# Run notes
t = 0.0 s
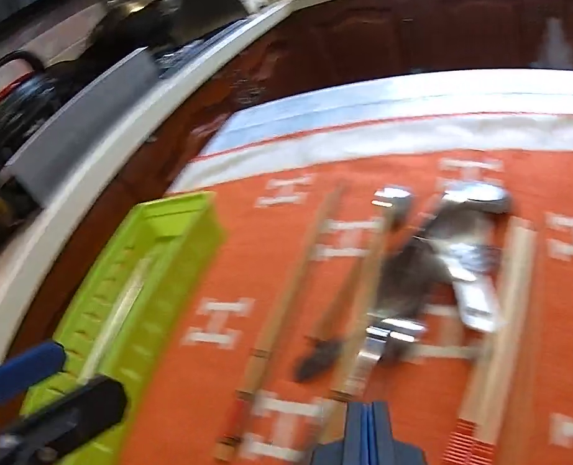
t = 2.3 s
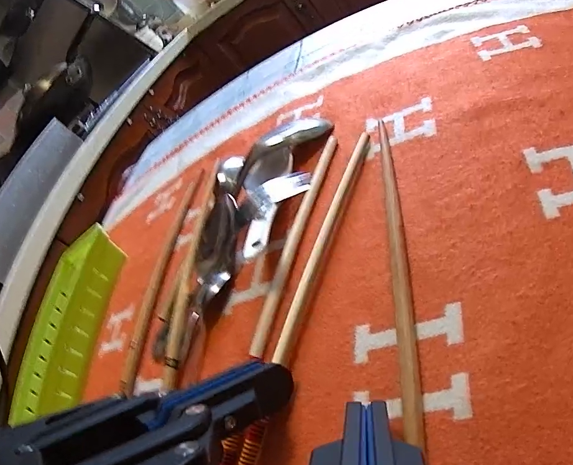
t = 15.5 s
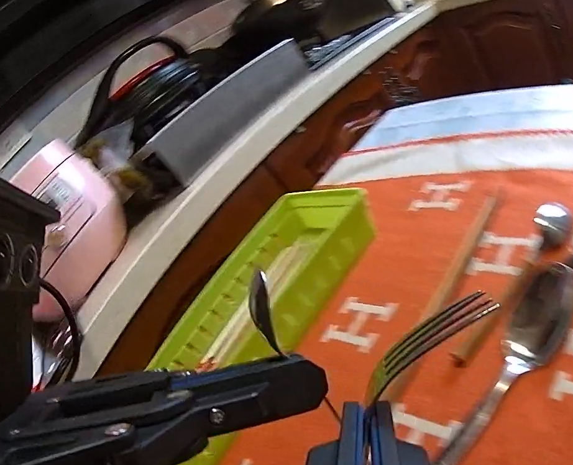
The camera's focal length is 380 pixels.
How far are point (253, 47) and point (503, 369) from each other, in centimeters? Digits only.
91.8
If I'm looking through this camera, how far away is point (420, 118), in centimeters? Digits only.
50.7
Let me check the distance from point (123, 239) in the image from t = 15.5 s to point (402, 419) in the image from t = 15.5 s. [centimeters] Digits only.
49.0
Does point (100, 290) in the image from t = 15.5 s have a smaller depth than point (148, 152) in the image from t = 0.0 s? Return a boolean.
true
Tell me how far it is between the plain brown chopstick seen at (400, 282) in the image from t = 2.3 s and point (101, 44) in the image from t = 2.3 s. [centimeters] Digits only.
119.0
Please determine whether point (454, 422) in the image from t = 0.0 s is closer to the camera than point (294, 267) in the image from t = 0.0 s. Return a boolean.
true
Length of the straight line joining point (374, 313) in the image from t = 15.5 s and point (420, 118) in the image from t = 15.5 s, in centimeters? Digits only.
35.0
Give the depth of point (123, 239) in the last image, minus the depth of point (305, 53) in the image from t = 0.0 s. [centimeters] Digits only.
-56.1
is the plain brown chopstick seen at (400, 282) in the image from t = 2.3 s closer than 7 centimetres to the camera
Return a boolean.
false
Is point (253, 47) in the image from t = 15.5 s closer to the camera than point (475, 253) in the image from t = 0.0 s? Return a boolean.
false
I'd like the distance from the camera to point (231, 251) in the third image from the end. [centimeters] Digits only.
34.2
